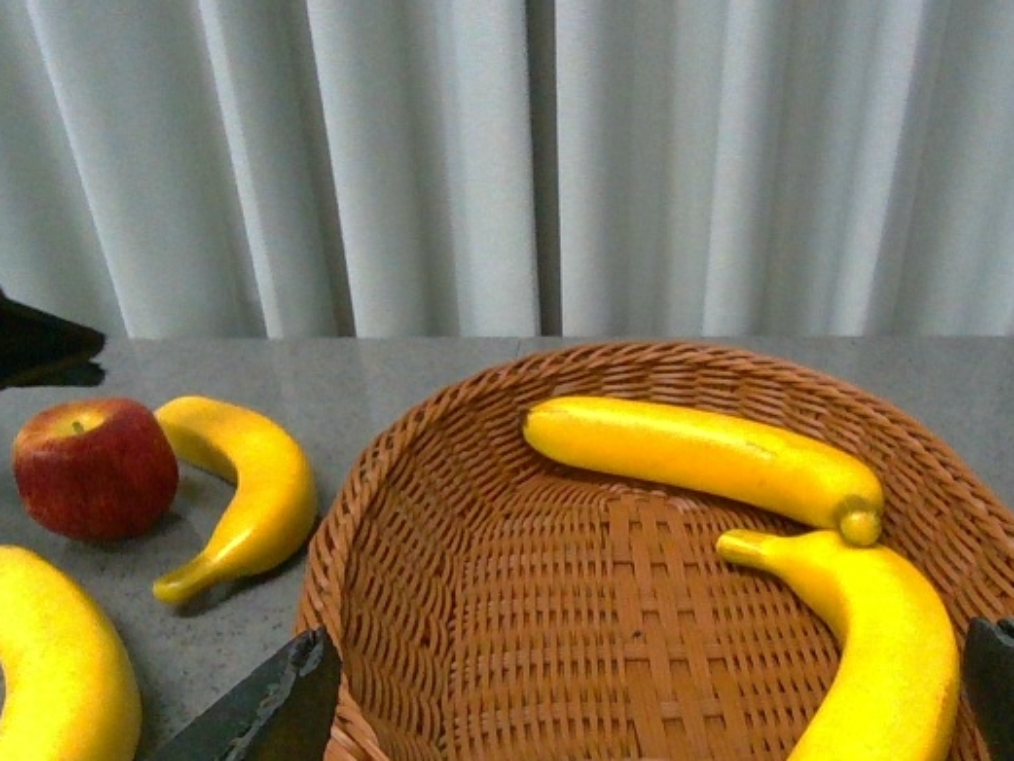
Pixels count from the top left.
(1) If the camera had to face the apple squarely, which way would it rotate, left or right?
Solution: left
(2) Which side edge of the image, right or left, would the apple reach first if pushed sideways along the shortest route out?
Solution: left
